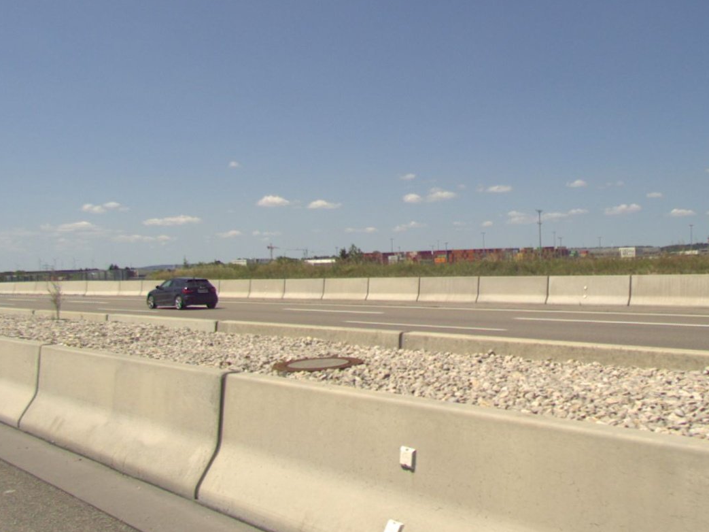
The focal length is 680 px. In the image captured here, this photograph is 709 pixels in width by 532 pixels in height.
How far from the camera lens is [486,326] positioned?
17676mm

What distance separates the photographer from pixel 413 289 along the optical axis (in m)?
31.8

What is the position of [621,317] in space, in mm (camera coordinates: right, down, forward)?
(8110, 1505, 19780)

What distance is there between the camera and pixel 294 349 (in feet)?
23.3

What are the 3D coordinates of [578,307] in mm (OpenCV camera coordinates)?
(8402, 1502, 24608)

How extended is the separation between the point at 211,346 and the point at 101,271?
71122mm

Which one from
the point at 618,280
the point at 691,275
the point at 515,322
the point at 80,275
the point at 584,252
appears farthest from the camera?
the point at 80,275

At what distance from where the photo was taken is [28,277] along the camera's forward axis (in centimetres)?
7457

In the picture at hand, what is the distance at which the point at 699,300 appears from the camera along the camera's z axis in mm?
21683

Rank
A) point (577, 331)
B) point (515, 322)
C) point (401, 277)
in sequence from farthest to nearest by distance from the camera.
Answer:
point (401, 277)
point (515, 322)
point (577, 331)

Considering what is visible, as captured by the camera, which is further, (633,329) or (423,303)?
(423,303)

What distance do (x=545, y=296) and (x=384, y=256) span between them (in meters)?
14.5

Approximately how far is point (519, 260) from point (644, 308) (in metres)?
9.50

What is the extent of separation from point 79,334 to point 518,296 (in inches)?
811

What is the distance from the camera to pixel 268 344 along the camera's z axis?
25.4 feet

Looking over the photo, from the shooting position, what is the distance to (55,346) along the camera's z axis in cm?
809

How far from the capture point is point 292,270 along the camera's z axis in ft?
148

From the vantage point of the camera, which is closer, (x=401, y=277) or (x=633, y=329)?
(x=633, y=329)

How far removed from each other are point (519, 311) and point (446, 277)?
10833mm

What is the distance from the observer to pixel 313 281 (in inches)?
1474

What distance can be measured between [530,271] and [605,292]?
21.9ft

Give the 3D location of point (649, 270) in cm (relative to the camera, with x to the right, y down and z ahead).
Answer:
(1200, 18, 2644)

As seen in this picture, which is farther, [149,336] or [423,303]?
[423,303]
